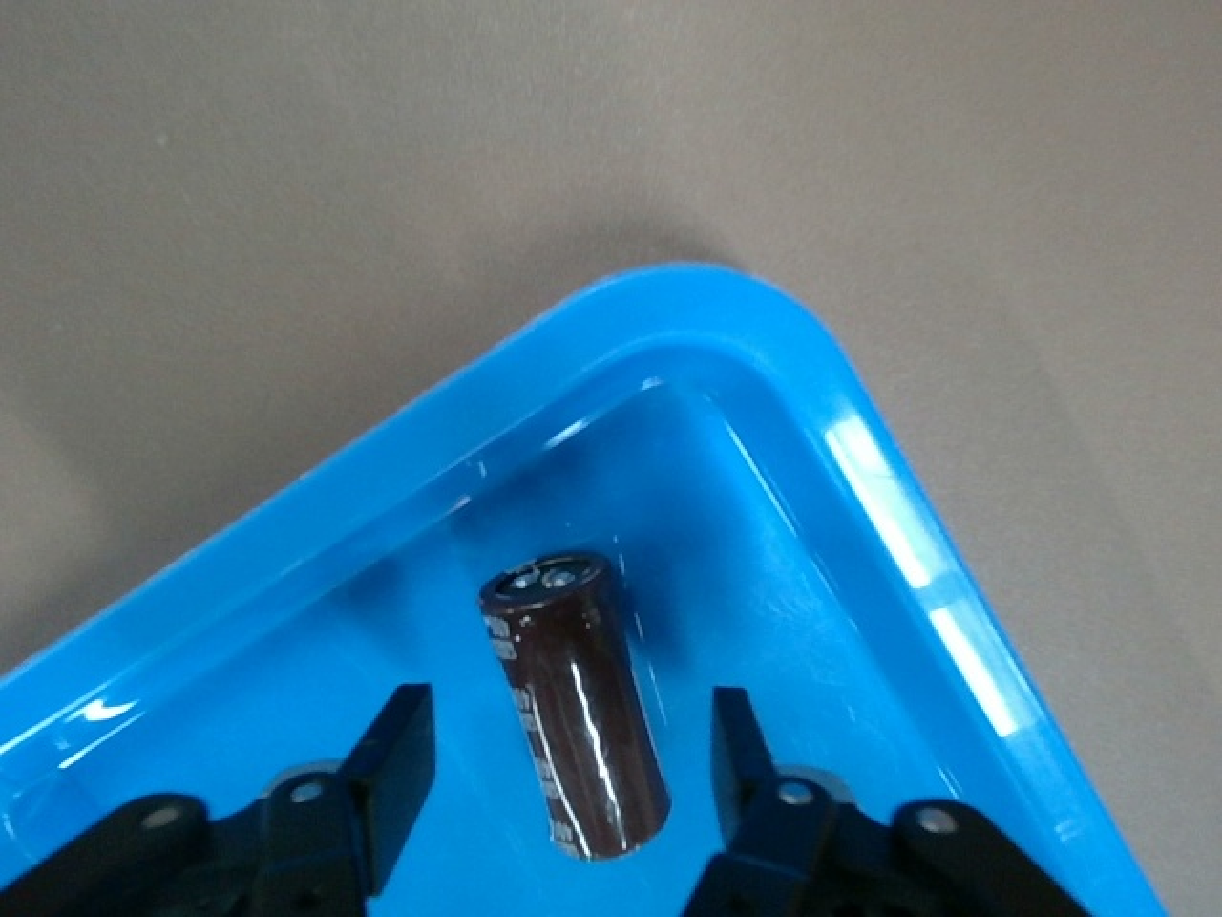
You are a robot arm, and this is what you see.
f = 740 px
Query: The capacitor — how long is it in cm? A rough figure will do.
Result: 7 cm
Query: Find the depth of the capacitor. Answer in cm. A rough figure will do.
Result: 15 cm
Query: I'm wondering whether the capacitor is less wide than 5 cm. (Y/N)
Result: Y
